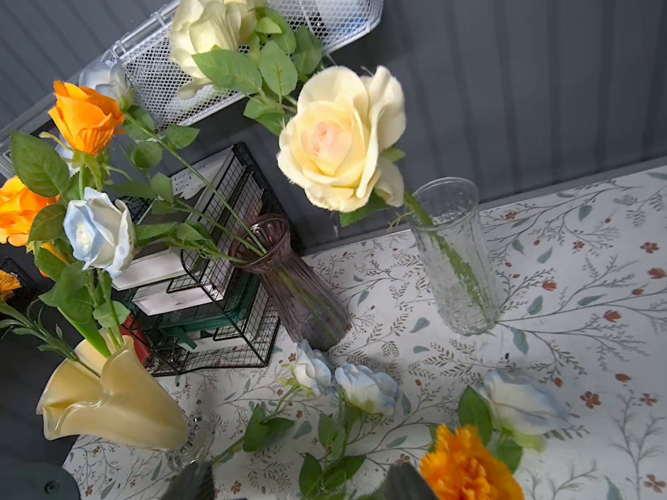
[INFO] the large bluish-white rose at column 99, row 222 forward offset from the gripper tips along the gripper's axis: 26.4 cm
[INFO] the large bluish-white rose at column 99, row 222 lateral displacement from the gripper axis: Left by 19.6 cm
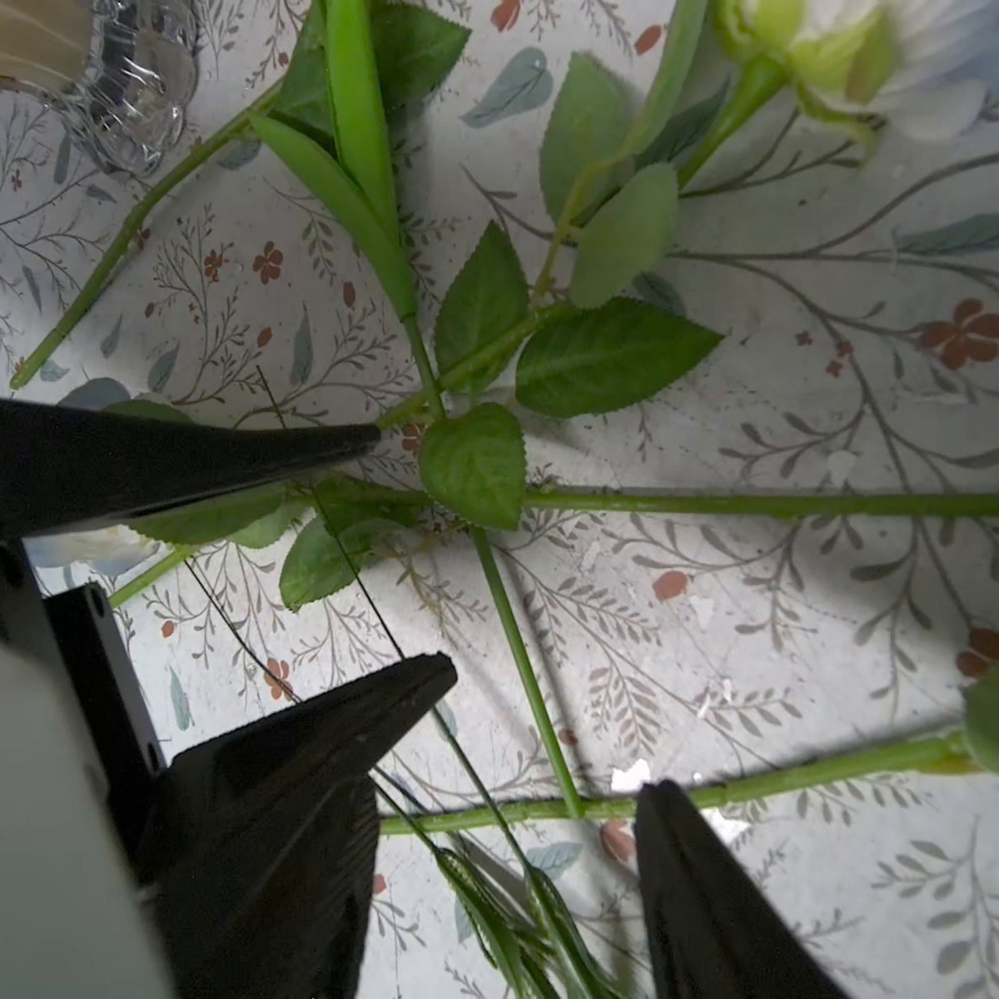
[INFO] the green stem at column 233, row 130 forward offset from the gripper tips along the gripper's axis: 21.1 cm
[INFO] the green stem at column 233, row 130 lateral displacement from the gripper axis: Left by 12.0 cm
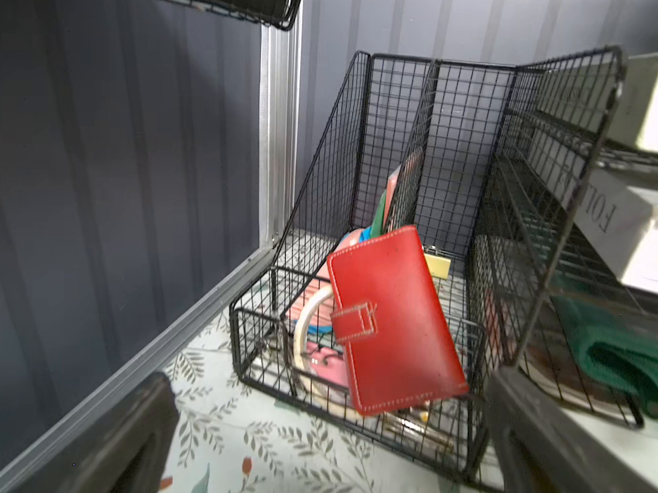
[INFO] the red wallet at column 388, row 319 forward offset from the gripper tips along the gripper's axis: 10.1 cm
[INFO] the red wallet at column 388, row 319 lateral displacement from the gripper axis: Right by 4.1 cm
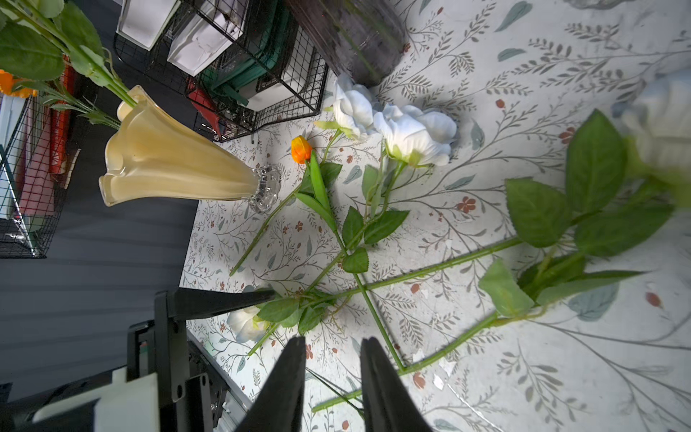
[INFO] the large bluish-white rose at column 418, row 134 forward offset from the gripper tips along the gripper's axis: 17.3 cm
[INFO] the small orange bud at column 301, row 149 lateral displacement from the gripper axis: Left by 5.6 cm
